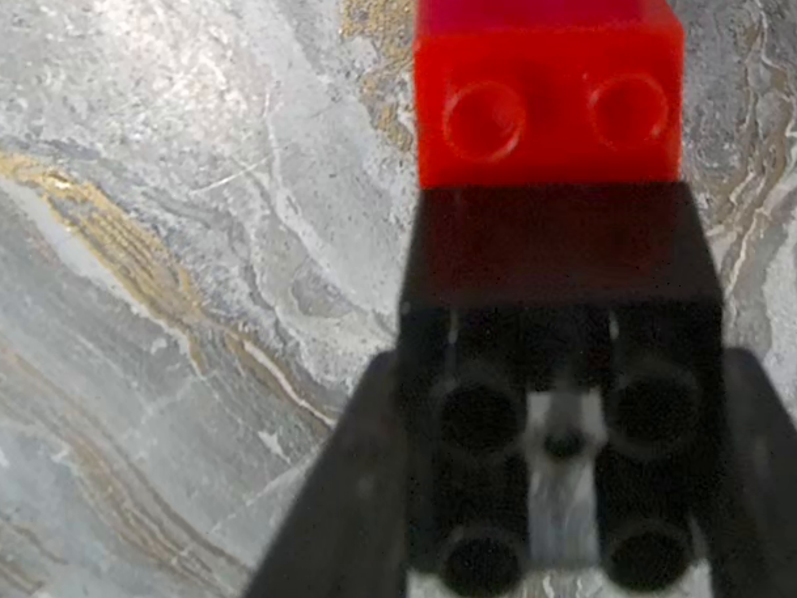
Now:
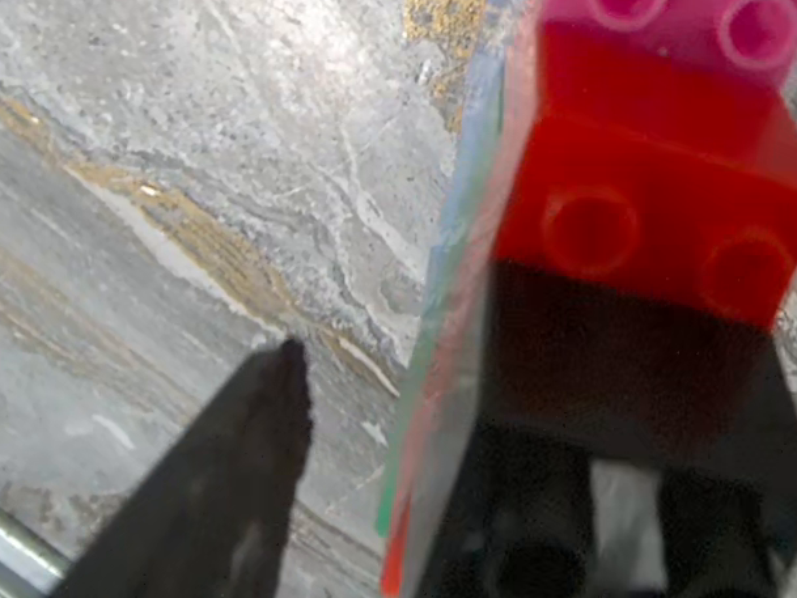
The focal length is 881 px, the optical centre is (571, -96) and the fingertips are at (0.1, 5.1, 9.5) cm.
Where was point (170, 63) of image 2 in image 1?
[97, 49]
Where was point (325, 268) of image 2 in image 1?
[236, 268]
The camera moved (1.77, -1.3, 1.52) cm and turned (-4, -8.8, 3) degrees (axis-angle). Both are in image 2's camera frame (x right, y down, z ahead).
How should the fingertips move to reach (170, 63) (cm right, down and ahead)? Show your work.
Same point in image 1: (97, 49)
Lens distortion: small
Without the rotation = (97, 49) rotated by (4, 8.8, -3) degrees = (269, -2)
Parallax in x = 269 - 170 = 99 px
Pixels from centre = 269 - 571 = -302 px
Depth = (focal length * move right - pixels from centre * move ahead) / parallax = (881 * 1.77 - (-302) * 1.52) / 99 = (1559.37 - (-459.04)) / 99 = 2018.41 / 99 = 20.4 cm
Right of the camera ≈ -9.3 cm
Down from the camera ≈ 3.4 cm
Offset = (right, down, depth) - fingertips = (-9.3, 3.4, 20.4) - (0.1, 5.1, 9.5) = (-9.4, -1.7, 10.9) cm
Between the fingers? no
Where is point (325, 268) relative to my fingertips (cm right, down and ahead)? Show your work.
Same point in image 1: (236, 268)
Lens distortion: small
Without the rotation = (236, 268) rotated by (4, 8.8, -3) degrees = (406, 197)
Parallax in x = 406 - 325 = 81 px
Pixels from centre = 406 - 571 = -165 px
Depth = (focal length * move right - pixels from centre * move ahead) / parallax = (881 * 1.77 - (-165) * 1.52) / 81 = (1559.37 - (-250.8)) / 81 = 1810.17 / 81 = 22.3 cm
Right of the camera ≈ -6.2 cm
Down from the camera ≈ 8.6 cm
Offset = (right, down, depth) - fingertips = (-6.2, 8.6, 22.3) - (0.1, 5.1, 9.5) = (-6.3, 3.5, 12.8) cm
Between the fingers? no
